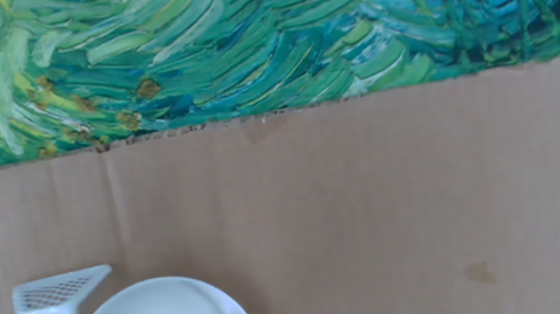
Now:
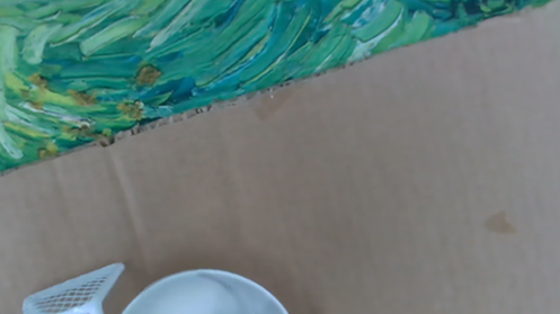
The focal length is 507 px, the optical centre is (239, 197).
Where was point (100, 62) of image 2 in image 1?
[104, 72]
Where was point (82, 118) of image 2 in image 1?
[82, 123]
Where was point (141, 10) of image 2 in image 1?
[147, 26]
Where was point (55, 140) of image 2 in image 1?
[55, 141]
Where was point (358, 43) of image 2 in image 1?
[356, 79]
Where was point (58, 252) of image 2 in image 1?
[46, 247]
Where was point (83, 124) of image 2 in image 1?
[83, 129]
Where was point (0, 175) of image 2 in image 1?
[0, 168]
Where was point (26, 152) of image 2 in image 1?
[27, 149]
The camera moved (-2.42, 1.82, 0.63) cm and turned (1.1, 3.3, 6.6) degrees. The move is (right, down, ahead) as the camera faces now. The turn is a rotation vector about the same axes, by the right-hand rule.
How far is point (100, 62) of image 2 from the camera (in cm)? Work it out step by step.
In image 1: (104, 72)
Lens distortion: small
Corrected for the turn = (104, 72) rotated by (-1.1, -3.3, -6.6) degrees = (60, 98)
Parallax in x = 60 - 100 = -40 px
Pixels from centre = 60 - 239 = -179 px
Depth = (focal length * move right - pixels from centre * move ahead) / parallax = (507 * (-2.42) - (-179) * 0.63) / (-40) = (-1226.94 - (-112.77)) / (-40) = -1114.17 / (-40) = 27.9 cm
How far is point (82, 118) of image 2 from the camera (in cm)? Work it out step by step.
In image 1: (82, 123)
Lens distortion: small
Corrected for the turn = (82, 123) rotated by (-1.1, -3.3, -6.6) degrees = (43, 152)
Parallax in x = 43 - 82 = -39 px
Pixels from centre = 43 - 239 = -196 px
Depth = (focal length * move right - pixels from centre * move ahead) / parallax = (507 * (-2.42) - (-196) * 0.63) / (-39) = (-1226.94 - (-123.48)) / (-39) = -1103.46 / (-39) = 28.3 cm
